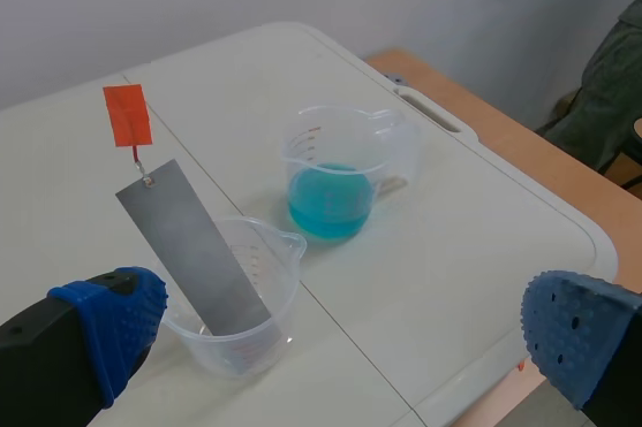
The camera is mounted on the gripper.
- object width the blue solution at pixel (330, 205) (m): 0.072
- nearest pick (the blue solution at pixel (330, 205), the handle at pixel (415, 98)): blue solution
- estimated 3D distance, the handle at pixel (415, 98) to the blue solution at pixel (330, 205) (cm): 27.3
